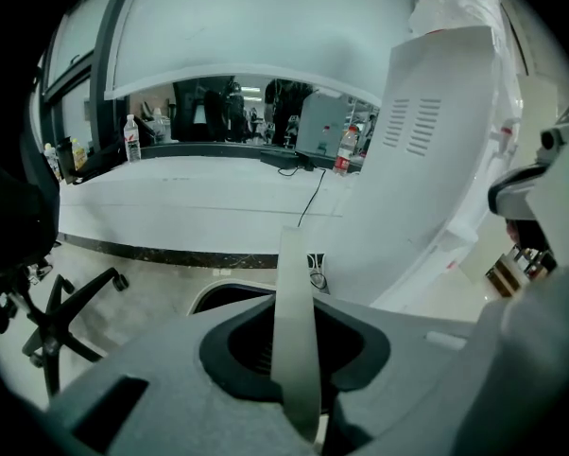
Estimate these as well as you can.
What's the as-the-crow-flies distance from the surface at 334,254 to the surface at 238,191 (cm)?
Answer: 39.7 centimeters
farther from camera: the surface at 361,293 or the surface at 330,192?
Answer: the surface at 330,192
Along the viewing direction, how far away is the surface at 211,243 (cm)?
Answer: 49.2 centimeters
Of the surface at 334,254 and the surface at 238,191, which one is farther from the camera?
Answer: the surface at 334,254
